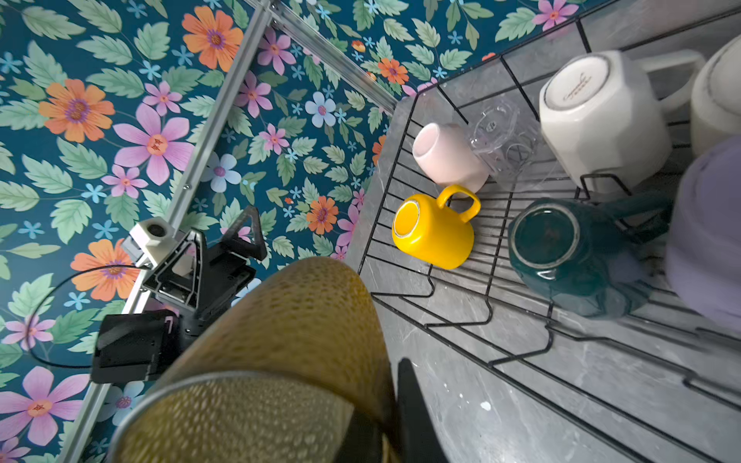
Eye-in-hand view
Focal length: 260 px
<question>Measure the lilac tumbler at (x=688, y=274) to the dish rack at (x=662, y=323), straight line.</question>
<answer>Approximately 9.1 cm.</answer>
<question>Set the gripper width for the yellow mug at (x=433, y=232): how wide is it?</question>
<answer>Approximately 11.4 cm.</answer>
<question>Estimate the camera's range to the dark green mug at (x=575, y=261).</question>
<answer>Approximately 17.4 cm.</answer>
